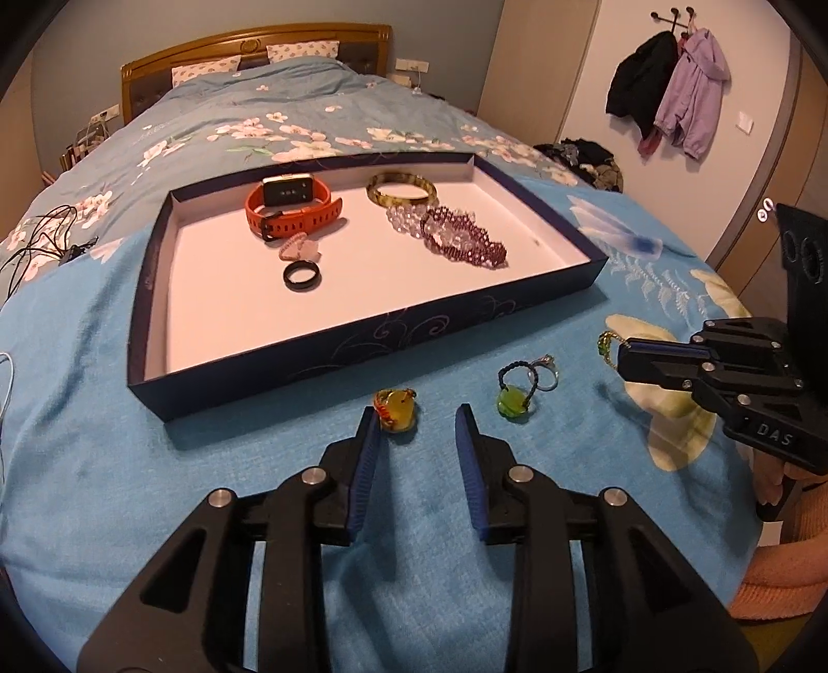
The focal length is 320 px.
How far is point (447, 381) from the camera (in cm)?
15.2
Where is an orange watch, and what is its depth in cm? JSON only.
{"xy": [283, 190], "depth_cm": 21.5}
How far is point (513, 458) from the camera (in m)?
0.089
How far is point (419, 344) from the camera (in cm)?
16.3
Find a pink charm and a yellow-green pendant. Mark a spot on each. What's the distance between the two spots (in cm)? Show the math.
Pink charm: at (297, 246), depth ≈ 18.6 cm
Yellow-green pendant: at (513, 405), depth ≈ 14.1 cm
Gap across the image ≈ 14.9 cm
Depth gap = 18.6 - 14.1 = 4.5 cm
Straight-line distance = √(gap across the image² + depth gap²) = √(14.9² + 4.5²) = 15.6 cm
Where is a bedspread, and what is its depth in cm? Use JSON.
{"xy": [418, 592], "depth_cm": 8.8}
